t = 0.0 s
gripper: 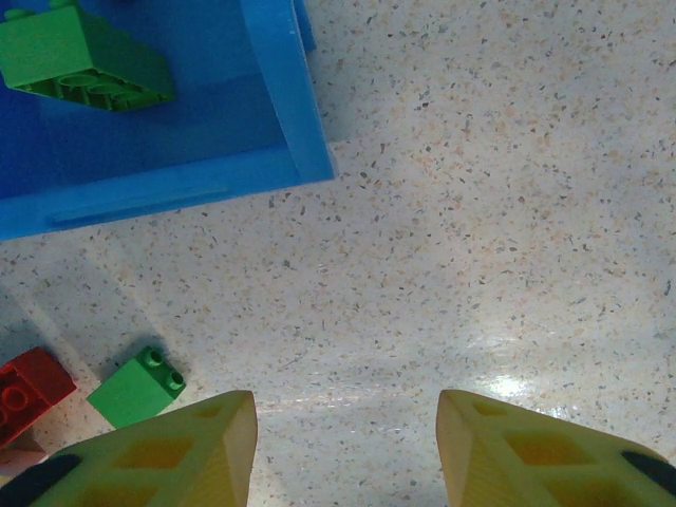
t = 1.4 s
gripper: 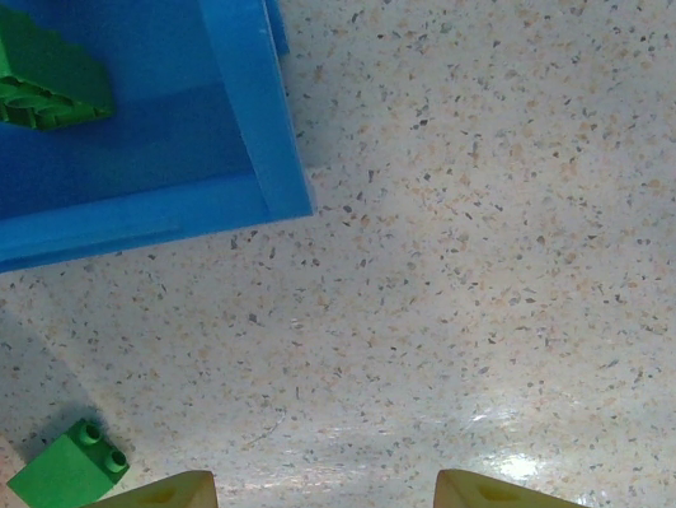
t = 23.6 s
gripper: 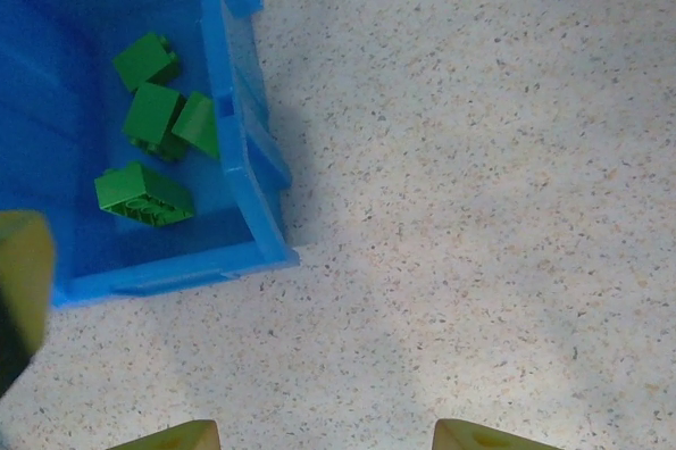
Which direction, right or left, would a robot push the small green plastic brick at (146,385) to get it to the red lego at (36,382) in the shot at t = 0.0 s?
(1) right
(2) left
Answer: (2) left
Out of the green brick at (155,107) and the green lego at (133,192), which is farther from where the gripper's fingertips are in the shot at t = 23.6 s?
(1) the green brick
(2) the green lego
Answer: (1) the green brick
